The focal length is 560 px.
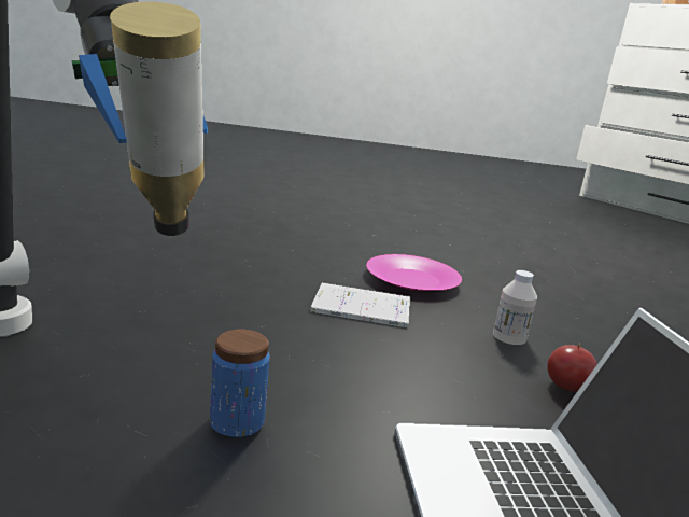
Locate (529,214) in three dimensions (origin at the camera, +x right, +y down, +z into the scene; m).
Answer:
(0.665, -0.157, 2.027)

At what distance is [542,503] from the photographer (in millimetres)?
622

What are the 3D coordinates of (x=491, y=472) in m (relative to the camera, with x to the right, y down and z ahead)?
(0.173, 0.251, 0.662)

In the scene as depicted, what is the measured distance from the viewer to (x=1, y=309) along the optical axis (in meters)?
0.837

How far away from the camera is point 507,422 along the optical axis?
2.571 feet

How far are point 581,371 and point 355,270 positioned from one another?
561 millimetres

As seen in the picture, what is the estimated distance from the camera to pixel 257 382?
2.181 feet

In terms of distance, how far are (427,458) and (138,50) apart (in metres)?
0.538

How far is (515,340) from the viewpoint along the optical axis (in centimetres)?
101.5

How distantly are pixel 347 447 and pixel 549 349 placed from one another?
1.619ft

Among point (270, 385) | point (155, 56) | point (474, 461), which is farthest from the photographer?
point (270, 385)

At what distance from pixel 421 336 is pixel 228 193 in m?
1.009

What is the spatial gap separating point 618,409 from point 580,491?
10.6 centimetres

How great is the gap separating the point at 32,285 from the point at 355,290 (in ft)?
1.957

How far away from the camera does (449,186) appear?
234.3 centimetres

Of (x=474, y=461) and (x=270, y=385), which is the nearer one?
(x=474, y=461)

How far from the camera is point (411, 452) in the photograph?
0.679 metres

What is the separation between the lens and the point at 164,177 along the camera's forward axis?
43.4 cm

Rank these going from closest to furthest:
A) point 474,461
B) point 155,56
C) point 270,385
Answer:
1. point 155,56
2. point 474,461
3. point 270,385

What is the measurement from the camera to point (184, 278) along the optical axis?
3.683 feet

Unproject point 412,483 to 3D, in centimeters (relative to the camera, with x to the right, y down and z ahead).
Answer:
(7.7, 25.2, 63.2)
